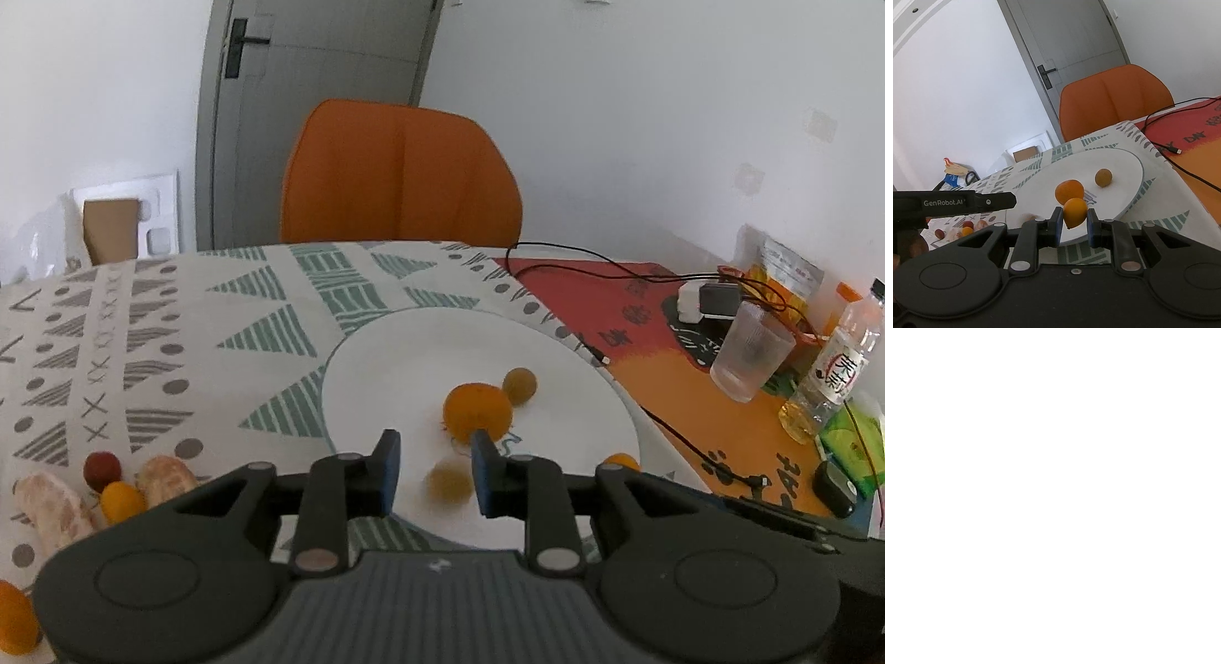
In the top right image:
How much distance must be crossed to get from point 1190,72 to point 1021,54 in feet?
4.469

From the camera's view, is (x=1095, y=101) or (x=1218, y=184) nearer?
(x=1218, y=184)

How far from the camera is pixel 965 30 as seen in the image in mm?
1359

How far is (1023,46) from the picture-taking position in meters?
1.445

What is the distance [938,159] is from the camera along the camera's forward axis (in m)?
1.943

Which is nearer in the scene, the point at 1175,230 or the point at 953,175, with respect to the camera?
the point at 1175,230

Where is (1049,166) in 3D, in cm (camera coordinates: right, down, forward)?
(-1.5, 0.5, 35.1)

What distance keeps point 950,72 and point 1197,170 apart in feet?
6.876

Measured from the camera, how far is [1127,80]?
0.700 m

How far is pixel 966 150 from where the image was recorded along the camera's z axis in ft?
6.202

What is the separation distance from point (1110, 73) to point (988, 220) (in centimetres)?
73.4

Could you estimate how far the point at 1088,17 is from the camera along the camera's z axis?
1.302m

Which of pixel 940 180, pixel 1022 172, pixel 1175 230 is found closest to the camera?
pixel 1175 230

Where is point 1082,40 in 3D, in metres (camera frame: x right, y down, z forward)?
(0.203, -1.094, 1.404)

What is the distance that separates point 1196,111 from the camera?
381mm

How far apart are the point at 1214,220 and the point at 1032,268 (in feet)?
0.586

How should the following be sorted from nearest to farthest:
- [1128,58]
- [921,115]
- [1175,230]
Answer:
[1175,230] < [1128,58] < [921,115]

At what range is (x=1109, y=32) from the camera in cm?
135.2

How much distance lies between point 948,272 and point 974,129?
1.967 metres

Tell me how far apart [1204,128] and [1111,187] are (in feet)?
0.843

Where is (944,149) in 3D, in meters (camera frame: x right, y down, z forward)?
(-1.301, -0.169, 1.893)

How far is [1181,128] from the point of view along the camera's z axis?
1.140 ft

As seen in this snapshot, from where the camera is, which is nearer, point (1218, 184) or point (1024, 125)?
point (1218, 184)
